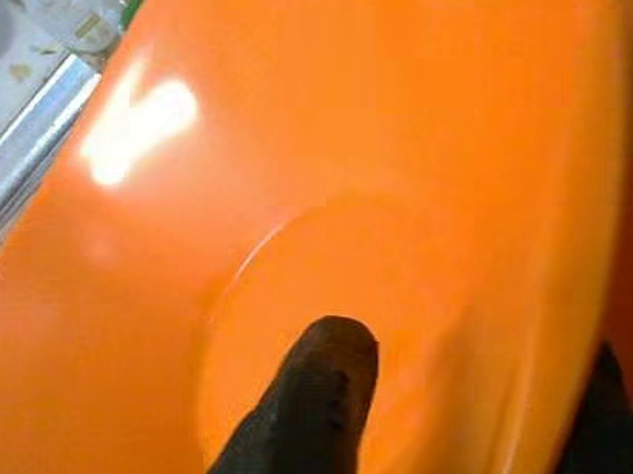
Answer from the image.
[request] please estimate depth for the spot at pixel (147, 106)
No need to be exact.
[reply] About 22 centimeters.
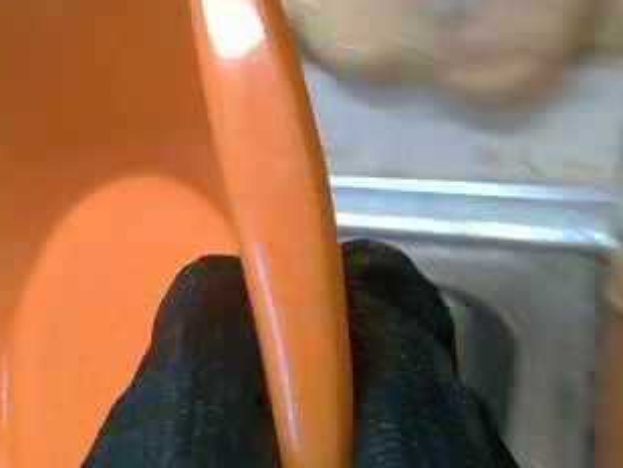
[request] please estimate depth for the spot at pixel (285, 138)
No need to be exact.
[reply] About 7 centimeters.
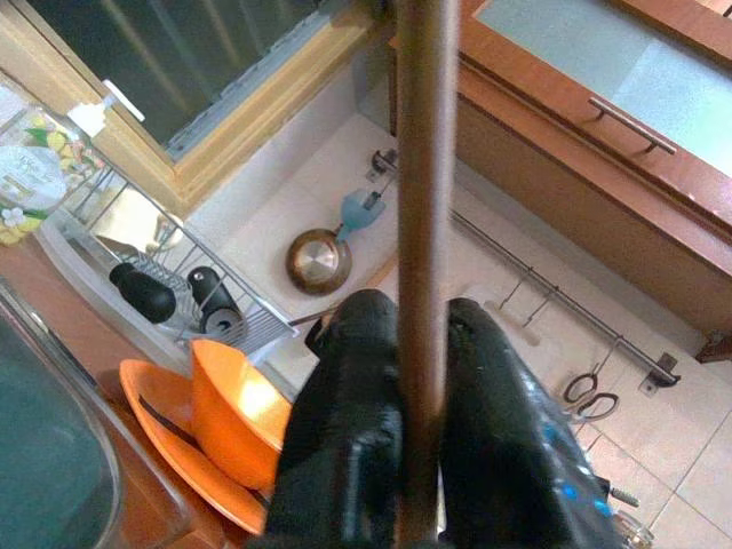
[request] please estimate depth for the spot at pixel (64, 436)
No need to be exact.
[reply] About 30 centimeters.
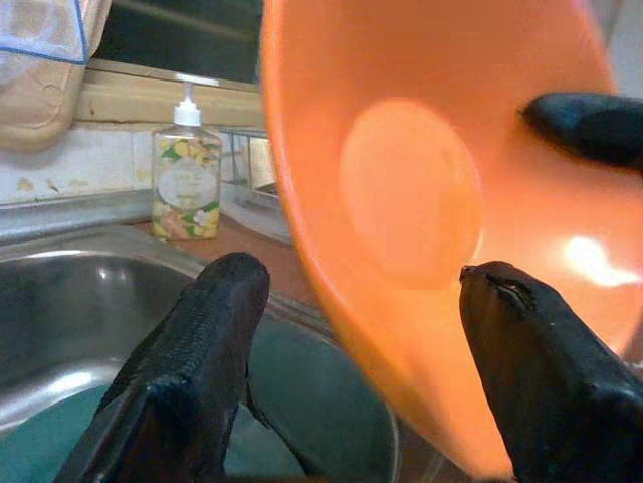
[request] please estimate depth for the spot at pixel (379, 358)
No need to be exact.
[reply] About 10 centimeters.
